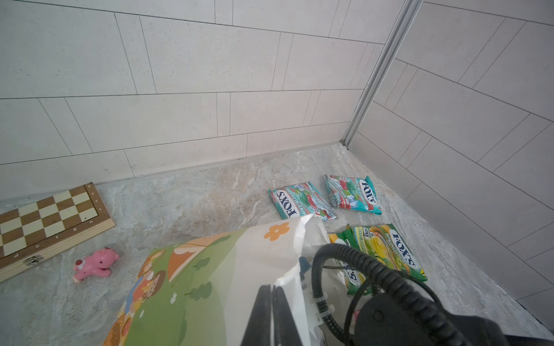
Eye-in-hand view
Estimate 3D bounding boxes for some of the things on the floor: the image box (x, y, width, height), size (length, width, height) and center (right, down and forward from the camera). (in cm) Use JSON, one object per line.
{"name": "pink plush toy", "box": [73, 248, 46, 35], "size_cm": [6.4, 3.1, 3.6], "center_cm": [-31.7, 15.4, 31.9]}

